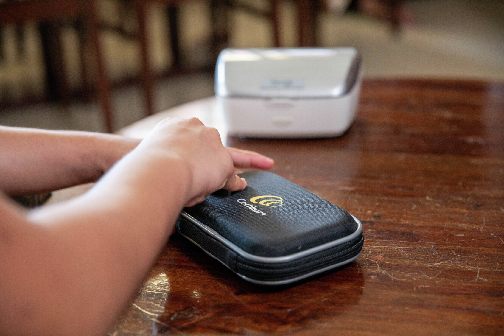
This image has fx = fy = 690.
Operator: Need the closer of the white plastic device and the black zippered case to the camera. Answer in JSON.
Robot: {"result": "black zippered case"}
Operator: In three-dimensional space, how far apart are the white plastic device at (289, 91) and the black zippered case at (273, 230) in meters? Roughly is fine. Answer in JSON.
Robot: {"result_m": 0.42}
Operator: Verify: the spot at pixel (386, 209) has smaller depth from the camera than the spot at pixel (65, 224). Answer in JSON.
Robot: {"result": false}
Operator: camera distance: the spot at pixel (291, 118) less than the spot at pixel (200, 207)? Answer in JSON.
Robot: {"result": false}
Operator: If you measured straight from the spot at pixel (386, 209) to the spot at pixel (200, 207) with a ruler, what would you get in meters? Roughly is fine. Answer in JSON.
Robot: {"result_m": 0.21}
